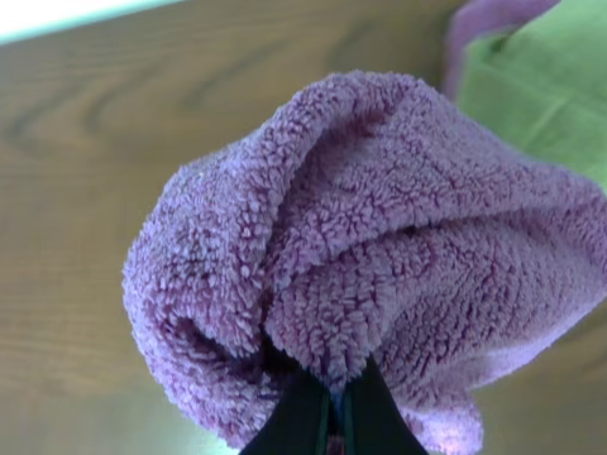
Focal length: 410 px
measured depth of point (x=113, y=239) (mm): 383
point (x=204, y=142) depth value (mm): 365
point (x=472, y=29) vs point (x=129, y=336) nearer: point (x=472, y=29)
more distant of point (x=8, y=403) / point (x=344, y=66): point (x=8, y=403)
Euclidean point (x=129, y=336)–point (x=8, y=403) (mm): 143
